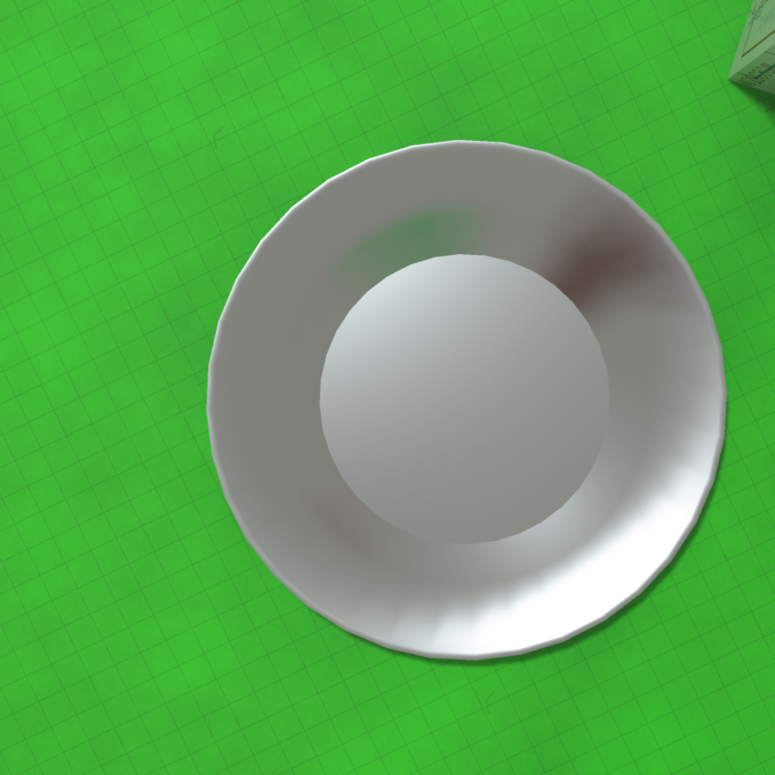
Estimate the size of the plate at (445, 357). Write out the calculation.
Physical size ≈ 21.1 cm
Edges: (350, 168), (582, 631)
Apparent size = √((582 - 350)² + (631 - 168)²) = 518 px
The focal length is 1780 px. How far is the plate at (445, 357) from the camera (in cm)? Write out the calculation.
Depth = focal length · physical size / apparent size = 1780 · 21.1 / 518 = 72.5 cm
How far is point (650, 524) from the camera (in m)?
0.73
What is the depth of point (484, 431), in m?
0.74
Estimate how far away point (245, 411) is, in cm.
73.2
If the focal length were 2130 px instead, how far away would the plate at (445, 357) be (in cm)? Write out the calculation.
Depth = focal length · physical size / apparent size = 2130 · 21.1 / 518 = 86.8 cm
